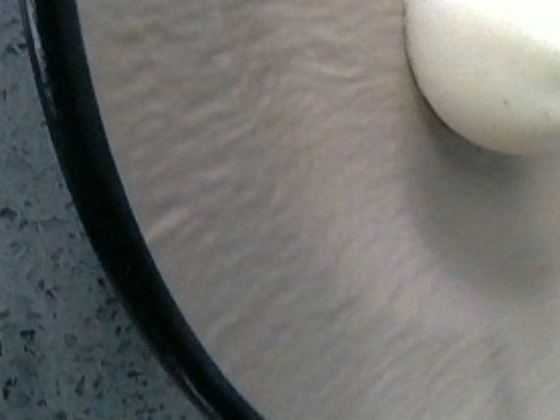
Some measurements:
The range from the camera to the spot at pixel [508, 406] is 6.4 inches.
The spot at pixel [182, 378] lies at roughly 3.8 inches from the camera.
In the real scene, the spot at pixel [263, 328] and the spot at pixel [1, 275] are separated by 1.9 inches, point to point.
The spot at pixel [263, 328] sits 4.3 inches from the camera.
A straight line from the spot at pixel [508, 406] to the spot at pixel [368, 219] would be 1.9 inches long.
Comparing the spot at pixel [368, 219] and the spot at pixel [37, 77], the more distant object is the spot at pixel [368, 219].
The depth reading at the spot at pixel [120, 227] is 3.4 inches.
